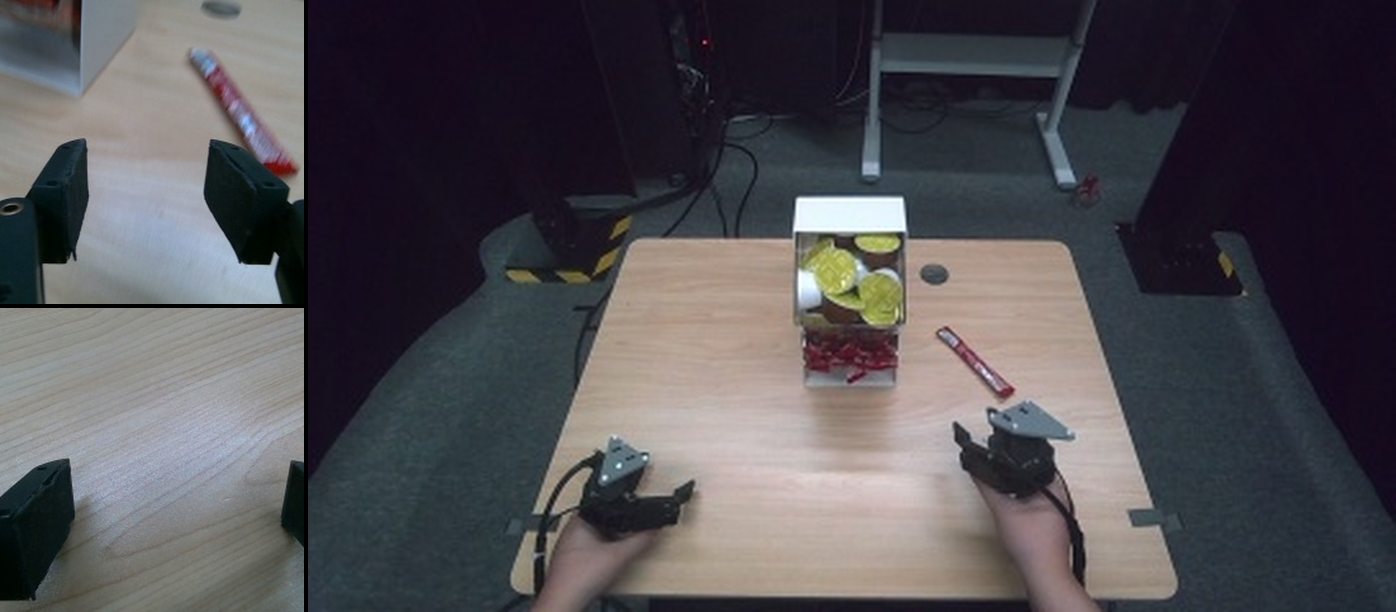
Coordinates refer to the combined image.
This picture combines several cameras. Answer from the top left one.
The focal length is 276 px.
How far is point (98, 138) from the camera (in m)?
0.21
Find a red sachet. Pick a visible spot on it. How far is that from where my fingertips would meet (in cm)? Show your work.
Where the fingertips would meet: at (146, 167), depth ≈ 11.2 cm
Red sachet: at (241, 112), depth ≈ 21.5 cm
Forward = object depth − fingertip depth = 21.5 − 11.2 = 10.3 cm
Right of the fingertips ≈ 8.2 cm
Down from the fingertips ≈ -3.8 cm
Total distance = √(forward² + right² + down²) = √(10.3² + 8.2² + (-3.8)²) = 13.7 cm
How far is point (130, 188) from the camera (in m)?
0.18
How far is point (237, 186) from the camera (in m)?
0.08
